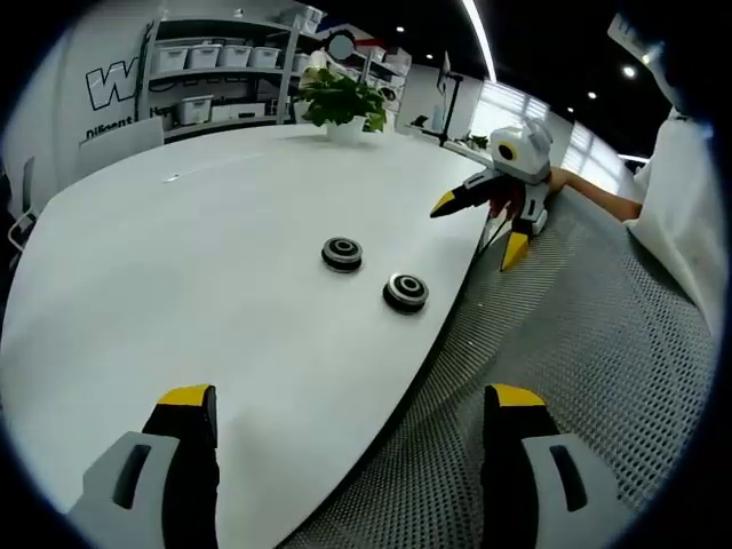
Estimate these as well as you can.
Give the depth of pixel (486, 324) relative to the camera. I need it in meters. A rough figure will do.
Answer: 0.22m.
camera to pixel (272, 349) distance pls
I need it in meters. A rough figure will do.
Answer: 0.17m.
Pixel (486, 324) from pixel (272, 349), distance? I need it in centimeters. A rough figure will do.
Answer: 20cm.
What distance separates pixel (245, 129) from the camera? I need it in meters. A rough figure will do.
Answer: 0.93m.
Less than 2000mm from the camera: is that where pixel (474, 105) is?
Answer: No.
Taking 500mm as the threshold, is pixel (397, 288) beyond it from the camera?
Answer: No.
